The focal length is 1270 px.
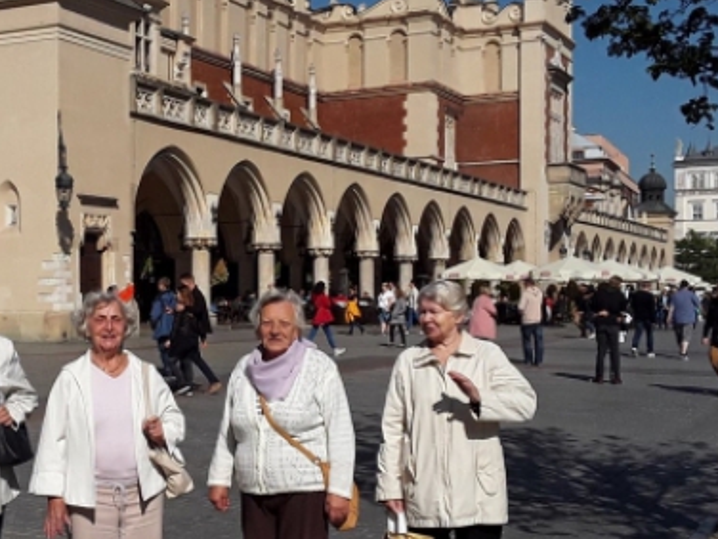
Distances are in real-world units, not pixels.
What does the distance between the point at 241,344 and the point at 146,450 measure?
78.2 feet

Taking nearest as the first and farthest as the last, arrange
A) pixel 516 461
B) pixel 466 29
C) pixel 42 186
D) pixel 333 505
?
pixel 333 505
pixel 516 461
pixel 42 186
pixel 466 29

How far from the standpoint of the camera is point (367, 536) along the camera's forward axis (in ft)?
27.6

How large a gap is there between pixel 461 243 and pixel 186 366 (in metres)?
39.4

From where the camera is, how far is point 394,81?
59280 millimetres

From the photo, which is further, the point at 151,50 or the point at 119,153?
the point at 151,50

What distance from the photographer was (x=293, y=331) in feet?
16.6

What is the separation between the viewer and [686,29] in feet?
23.1

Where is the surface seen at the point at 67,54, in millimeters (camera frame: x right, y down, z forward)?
(-6453, -4788, 27750)

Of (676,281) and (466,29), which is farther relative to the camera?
(466,29)

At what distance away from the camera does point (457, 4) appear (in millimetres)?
63462

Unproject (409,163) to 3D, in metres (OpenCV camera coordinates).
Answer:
(1.85, -3.96, 48.18)

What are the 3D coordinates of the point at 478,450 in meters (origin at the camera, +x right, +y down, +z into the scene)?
(0.47, 0.72, 5.10)

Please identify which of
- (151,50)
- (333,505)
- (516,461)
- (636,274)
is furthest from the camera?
(636,274)

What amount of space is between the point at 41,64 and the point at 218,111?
7.53 m

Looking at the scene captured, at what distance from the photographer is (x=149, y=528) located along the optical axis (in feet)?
16.7

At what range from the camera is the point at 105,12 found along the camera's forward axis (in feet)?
95.3

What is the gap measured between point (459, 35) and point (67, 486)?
196 ft

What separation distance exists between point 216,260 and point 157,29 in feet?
26.3

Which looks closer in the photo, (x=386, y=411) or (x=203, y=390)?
(x=386, y=411)

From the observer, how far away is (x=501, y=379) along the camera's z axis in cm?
508

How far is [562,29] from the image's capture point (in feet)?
211

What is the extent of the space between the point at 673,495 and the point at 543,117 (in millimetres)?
52920
